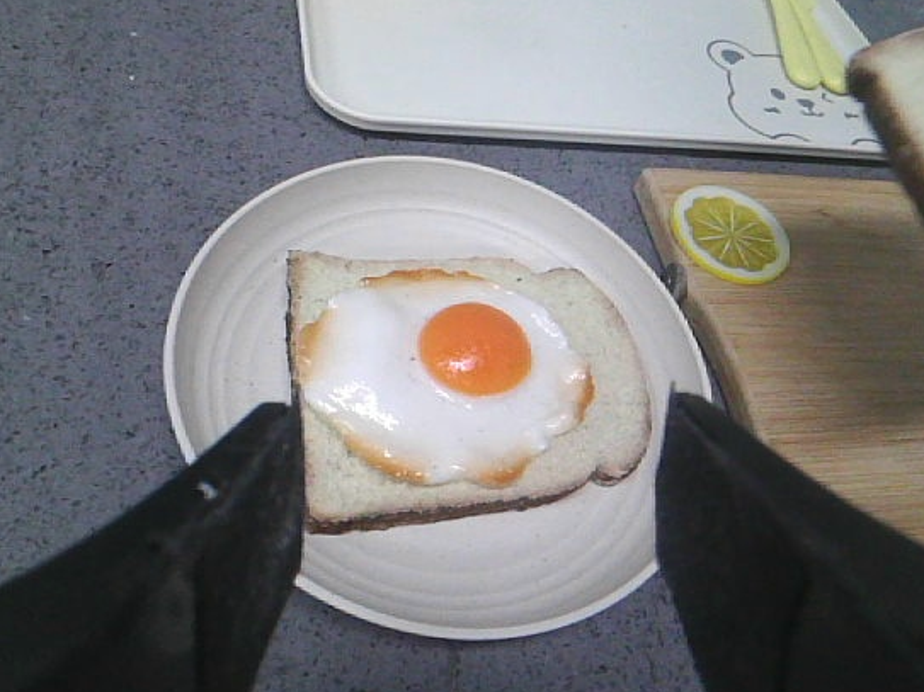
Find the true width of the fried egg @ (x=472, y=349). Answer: 8.8 cm
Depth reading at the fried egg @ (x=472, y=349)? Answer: 30.0 cm
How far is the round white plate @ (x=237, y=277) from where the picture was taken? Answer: 31.8 cm
